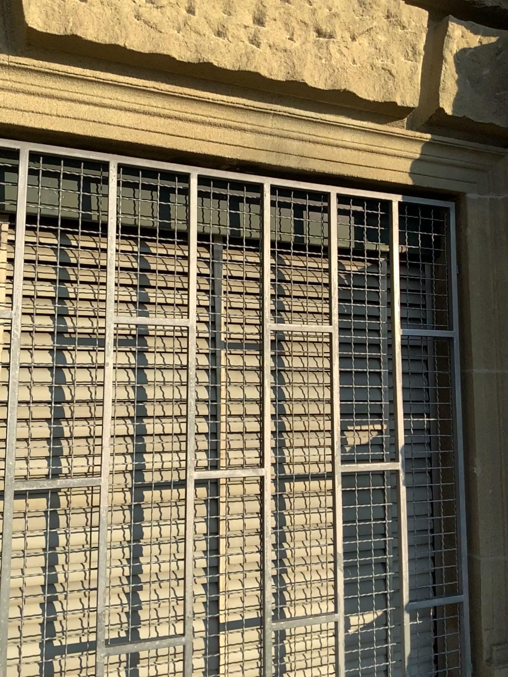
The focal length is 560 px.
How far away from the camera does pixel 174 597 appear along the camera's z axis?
54.1 inches

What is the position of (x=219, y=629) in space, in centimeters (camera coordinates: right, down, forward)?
(-8, 75, 142)

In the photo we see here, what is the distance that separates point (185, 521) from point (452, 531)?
76 centimetres

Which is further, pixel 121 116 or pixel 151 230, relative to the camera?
pixel 151 230

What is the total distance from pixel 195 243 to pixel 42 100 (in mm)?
480

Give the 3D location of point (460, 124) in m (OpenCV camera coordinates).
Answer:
(0.59, -0.59, 1.60)

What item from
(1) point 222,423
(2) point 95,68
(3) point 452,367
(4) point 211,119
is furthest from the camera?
(3) point 452,367

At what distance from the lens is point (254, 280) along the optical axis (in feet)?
5.01

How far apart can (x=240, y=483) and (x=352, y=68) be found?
1.11 metres

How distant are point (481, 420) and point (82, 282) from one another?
112cm

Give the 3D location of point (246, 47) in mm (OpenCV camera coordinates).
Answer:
(-16, -674, 1333)

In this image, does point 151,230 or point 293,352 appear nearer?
point 151,230

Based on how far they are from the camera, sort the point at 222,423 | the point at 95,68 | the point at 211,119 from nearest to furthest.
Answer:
the point at 95,68 → the point at 211,119 → the point at 222,423

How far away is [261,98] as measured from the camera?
1382 millimetres

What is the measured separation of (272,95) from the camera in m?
1.38

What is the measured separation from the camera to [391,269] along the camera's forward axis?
5.30 feet

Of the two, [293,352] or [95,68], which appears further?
[293,352]

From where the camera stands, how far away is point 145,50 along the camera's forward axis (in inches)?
49.4

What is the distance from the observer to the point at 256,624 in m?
1.45

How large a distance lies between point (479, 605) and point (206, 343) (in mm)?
1013

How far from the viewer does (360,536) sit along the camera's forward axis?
1.58 m

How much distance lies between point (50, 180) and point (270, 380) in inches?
29.4

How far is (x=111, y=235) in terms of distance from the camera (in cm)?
137
